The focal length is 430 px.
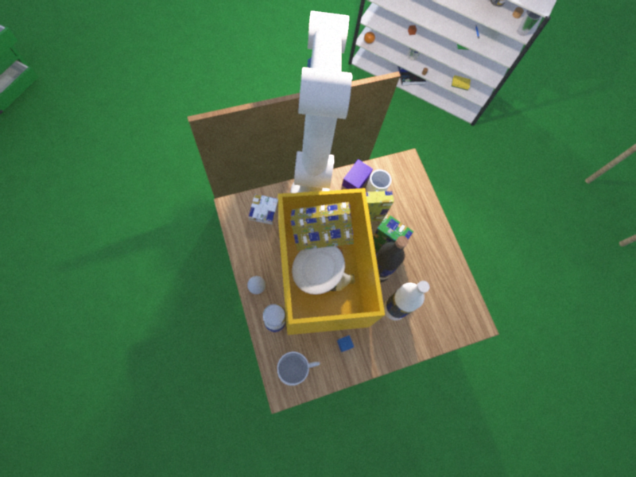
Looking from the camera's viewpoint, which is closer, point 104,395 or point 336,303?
point 336,303

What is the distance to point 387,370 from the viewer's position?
1.32 m

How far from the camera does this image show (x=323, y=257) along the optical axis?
1272 mm

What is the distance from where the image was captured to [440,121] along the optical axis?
2.42 m

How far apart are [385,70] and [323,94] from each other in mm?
1729

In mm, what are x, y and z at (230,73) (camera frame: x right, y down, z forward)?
(-496, -931, 2417)

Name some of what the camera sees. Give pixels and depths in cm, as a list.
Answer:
- bottle (390, 257): 121.5 cm
- box (357, 176): 148.6 cm
- can (274, 317): 122.5 cm
- mug (293, 368): 129.5 cm

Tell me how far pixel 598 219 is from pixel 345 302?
170.3 centimetres

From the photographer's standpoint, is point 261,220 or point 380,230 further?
point 261,220

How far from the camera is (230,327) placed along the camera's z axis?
1.94m

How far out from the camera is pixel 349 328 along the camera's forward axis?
1.34 m

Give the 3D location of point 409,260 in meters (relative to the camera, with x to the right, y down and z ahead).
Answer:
(0.308, 0.074, 1.449)

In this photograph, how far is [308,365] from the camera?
120.4 centimetres

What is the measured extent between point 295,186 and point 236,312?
2.538ft

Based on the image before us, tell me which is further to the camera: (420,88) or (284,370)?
(420,88)

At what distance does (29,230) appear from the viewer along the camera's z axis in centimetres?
201.6

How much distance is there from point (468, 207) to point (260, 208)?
127.4 centimetres

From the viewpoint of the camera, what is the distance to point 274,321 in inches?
48.09
